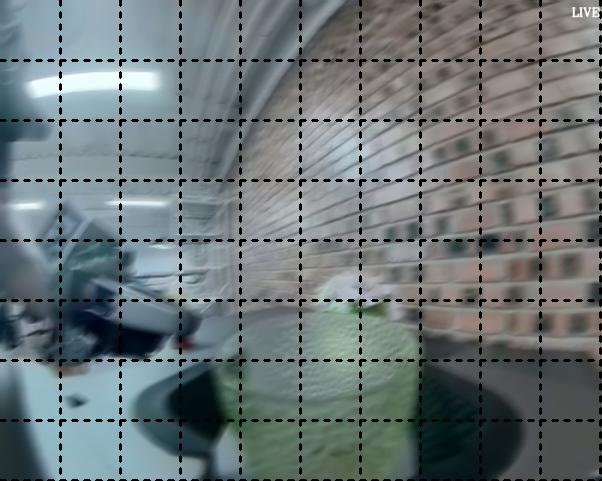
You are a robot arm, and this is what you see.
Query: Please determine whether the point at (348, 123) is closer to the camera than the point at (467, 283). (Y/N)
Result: N
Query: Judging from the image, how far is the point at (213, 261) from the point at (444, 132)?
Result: roughly 3433 millimeters
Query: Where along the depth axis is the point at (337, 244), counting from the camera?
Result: roughly 770 millimeters
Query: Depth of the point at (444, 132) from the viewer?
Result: roughly 414 millimeters
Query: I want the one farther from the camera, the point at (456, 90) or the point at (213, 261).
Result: the point at (213, 261)
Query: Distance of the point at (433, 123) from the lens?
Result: roughly 436 millimeters
